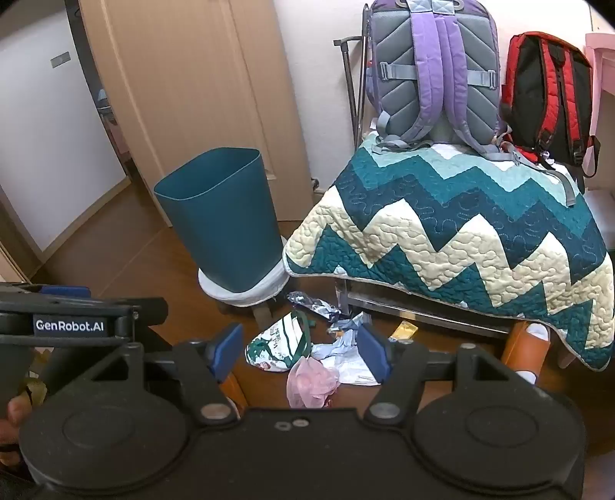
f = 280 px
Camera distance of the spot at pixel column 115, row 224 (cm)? 158.4 centimeters
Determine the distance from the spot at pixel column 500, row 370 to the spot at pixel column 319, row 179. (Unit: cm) 110.5 centimeters
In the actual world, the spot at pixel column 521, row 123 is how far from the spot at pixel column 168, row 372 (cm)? 80.8 centimeters
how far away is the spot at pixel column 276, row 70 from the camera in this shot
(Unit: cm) 74.4 centimeters
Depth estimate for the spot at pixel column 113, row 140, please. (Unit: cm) 182.6 centimeters
